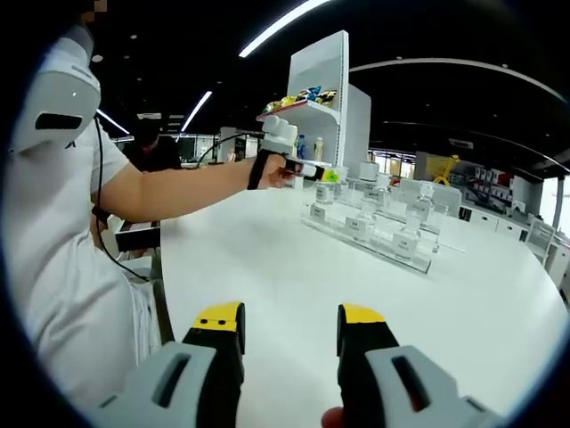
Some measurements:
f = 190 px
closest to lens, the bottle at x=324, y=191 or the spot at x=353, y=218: the spot at x=353, y=218
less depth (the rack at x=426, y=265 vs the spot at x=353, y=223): the rack at x=426, y=265
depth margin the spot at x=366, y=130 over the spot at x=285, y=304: 3.014m
